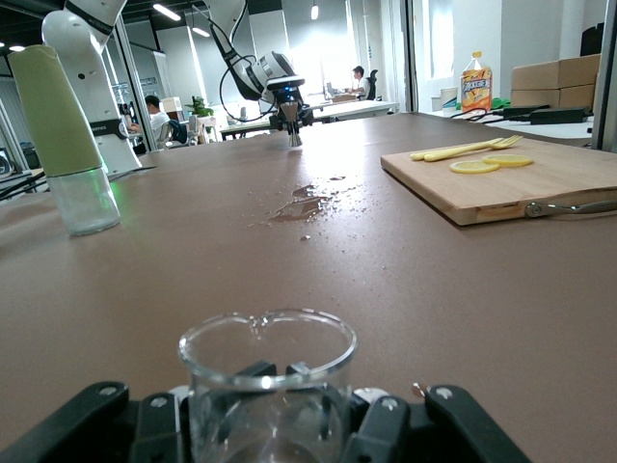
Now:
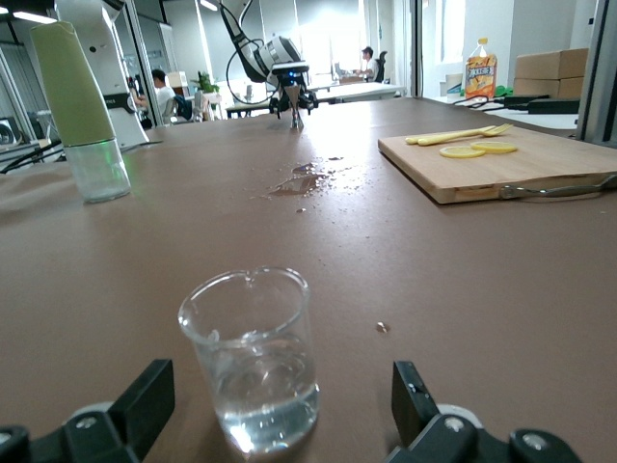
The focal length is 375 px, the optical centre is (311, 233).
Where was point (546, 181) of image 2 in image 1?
[575, 196]
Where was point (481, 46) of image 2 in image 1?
[475, 60]
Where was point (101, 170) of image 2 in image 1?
[88, 200]
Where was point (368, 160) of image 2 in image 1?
[372, 179]
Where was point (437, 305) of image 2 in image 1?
[482, 355]
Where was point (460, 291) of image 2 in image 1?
[506, 336]
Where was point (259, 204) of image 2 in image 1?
[259, 231]
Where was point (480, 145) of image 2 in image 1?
[492, 158]
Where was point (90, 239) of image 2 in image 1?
[72, 279]
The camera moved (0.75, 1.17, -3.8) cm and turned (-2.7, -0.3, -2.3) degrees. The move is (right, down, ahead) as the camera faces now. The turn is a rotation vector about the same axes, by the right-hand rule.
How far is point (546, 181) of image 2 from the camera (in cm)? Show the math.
Same point in image 1: (575, 196)
Lens distortion: small
With the camera's turn undone = (575, 196) rotated by (2.7, 0.3, 2.3) degrees = (581, 189)
Parallax in x = 581 - 546 = 35 px
Pixels from centre = 581 - 311 = 270 px
Depth = (focal length * move right - pixels from centre * move ahead) / parallax = (375 * 0.75 - 270 * (-3.8)) / 35 = (281.25 - (-1026)) / 35 = 1307.25 / 35 = 37.4 cm
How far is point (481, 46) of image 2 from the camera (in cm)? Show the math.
Same point in image 1: (475, 60)
Lens distortion: small
With the camera's turn undone = (475, 60) rotated by (2.7, 0.3, 2.3) degrees = (488, 45)
Parallax in x = 488 - 481 = 7 px, too small to triangulate
Estimated depth: about 128.8 cm
